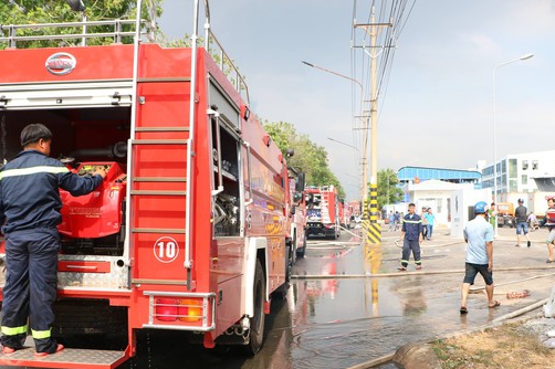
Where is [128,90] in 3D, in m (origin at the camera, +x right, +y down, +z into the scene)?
(-1.18, -0.75, 4.01)

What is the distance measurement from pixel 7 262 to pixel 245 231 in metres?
2.14

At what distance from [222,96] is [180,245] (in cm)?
146

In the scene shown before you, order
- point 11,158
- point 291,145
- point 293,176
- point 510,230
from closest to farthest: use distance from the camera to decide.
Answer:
point 11,158
point 293,176
point 510,230
point 291,145

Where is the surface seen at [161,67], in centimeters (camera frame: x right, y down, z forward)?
(-91, -92, 398)

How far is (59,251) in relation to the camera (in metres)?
4.06

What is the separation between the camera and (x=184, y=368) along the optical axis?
5144 mm

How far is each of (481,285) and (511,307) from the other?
7.31 feet

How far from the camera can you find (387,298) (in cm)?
911

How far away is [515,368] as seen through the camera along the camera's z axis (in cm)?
443

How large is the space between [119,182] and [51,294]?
1.03 meters

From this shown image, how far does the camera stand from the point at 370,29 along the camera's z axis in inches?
1062

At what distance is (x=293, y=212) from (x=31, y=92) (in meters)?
7.90

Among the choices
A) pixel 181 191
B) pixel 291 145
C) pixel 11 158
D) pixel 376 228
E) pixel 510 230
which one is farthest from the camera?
pixel 291 145

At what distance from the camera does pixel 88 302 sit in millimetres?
4308

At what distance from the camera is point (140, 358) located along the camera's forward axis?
546cm

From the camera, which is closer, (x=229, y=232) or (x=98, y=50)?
(x=98, y=50)

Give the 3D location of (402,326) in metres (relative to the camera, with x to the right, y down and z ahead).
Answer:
(1.77, 2.00, 6.88)

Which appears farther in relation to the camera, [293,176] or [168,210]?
[293,176]

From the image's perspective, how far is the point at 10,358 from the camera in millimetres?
3724

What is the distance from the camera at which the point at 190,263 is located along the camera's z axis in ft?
12.1

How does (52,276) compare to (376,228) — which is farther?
(376,228)

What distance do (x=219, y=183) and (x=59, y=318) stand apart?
6.33 ft
